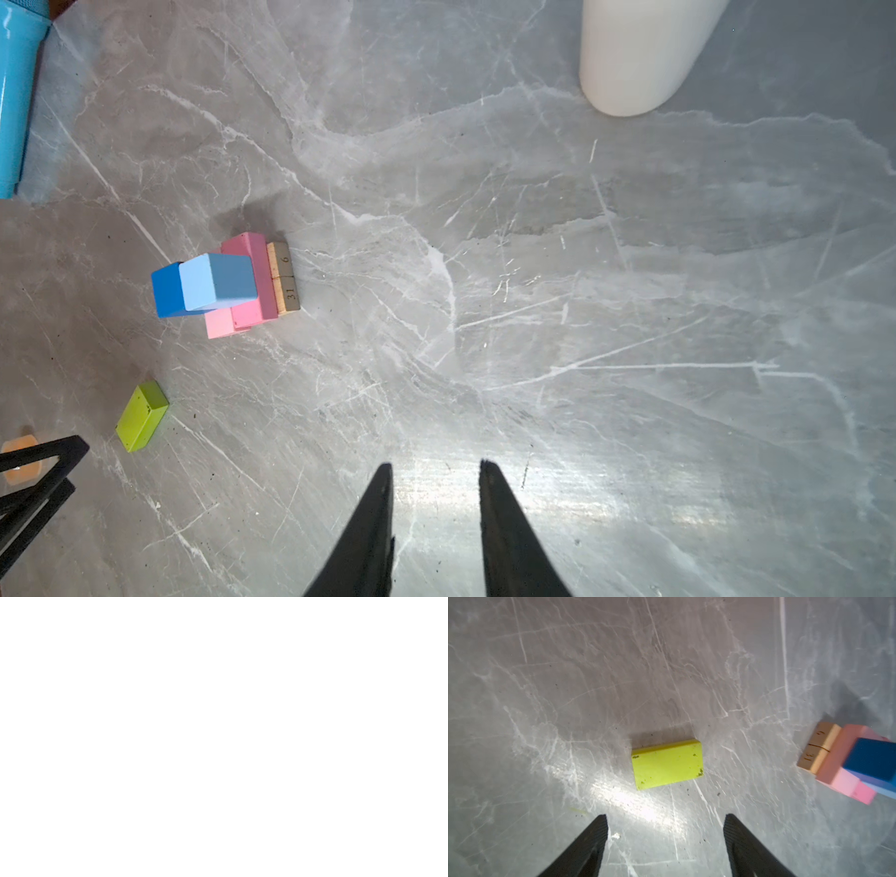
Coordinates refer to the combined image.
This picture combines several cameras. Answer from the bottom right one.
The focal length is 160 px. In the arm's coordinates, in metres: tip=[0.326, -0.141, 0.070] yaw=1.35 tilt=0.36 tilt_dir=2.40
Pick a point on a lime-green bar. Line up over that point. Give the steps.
Lime-green bar: pixel (667, 764)
Spot straight below the gripper: (655, 789)
Offset right in the picture: about 0.010 m
Offset up in the picture: about 0.020 m
Picture right, in the arm's axes = (cos(yaw), sin(yaw)) = (cos(1.35), sin(1.35)) = (0.219, 0.976)
Picture up, in the arm's axes = (-sin(yaw), cos(yaw)) = (-0.976, 0.219)
Move = offset right * picture right + offset up * picture up = 0.010 * (0.219, 0.976) + 0.020 * (-0.976, 0.219) = (-0.017, 0.014) m
New position = tip + move = (0.326, -0.141) + (-0.017, 0.014) = (0.309, -0.127) m
Length of the move = sqrt((-0.017)^2 + 0.014^2) = 0.022 m
Lined up before the move (within 0.02 m)? 0.022 >= 0.02, so no
